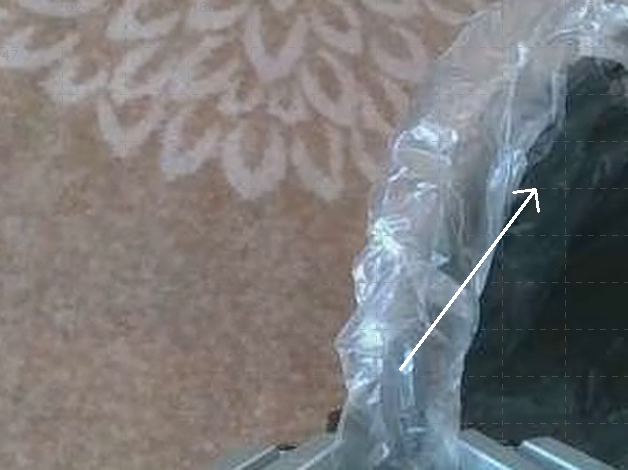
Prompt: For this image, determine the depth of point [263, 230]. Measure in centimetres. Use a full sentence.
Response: The camera is separated from point [263, 230] by 52.4 centimeters.

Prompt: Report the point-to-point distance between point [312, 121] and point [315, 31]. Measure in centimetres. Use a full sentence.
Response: The distance of point [312, 121] from point [315, 31] is about 7.7 centimeters.

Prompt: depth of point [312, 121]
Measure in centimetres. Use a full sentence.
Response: Seen from the camera, point [312, 121] lies at a depth of 56.5 centimeters.

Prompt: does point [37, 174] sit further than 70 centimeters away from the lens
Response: no

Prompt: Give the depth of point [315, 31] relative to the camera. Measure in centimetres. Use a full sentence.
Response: Along the camera's viewing axis, point [315, 31] is 59.9 centimeters out.

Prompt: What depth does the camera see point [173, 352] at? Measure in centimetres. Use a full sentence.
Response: In this image, the depth of point [173, 352] is roughly 48.2 centimeters.

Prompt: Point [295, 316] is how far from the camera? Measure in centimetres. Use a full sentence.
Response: Relative to the camera, point [295, 316] sits at a depth of 50.1 centimeters.

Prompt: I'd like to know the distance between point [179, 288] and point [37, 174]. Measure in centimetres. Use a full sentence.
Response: The Euclidean distance from point [179, 288] to point [37, 174] measures 11.5 centimeters.

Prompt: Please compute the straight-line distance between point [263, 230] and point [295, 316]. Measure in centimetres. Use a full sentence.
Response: The vector from point [263, 230] to point [295, 316] has a length of 5.9 centimeters.

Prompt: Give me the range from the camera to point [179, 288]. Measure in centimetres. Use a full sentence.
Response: The scene depth at point [179, 288] is 50.0 centimeters.

